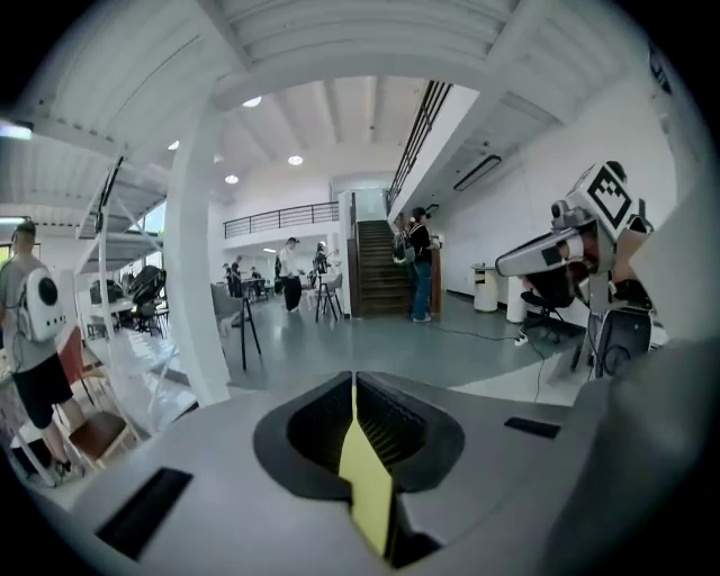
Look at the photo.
which farther the spot at pixel (344, 307) or the staircase at (384, 271) ... The staircase at (384, 271).
the spot at pixel (280, 314) depth beyond the spot at pixel (415, 329) ... 1.19 m.
range to the spot at pixel (286, 254) ... 3.31 m.
